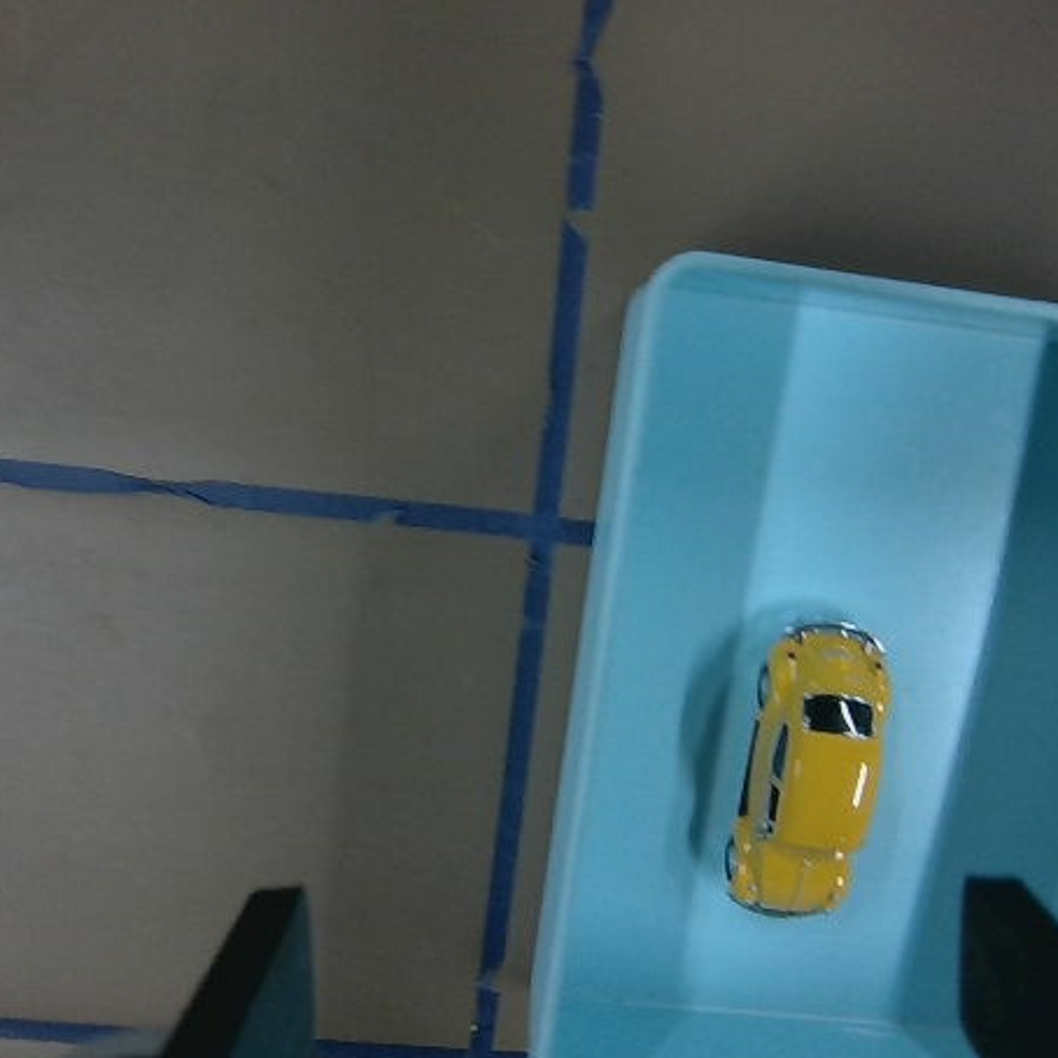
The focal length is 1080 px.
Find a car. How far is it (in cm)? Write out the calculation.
Position in the image: (809, 791)
Edges: (784, 914), (840, 623)
Apparent span = √((840 - 784)² + (914 - 623)²) = 296 px
Actual span ≈ 11.8 cm
Distance from the camera = focal length × actual span / apparent span = 1080 × 11.8 / 296 = 43.1 cm
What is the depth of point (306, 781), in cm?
43.9
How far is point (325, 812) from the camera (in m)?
0.44
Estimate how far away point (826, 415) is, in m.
0.41
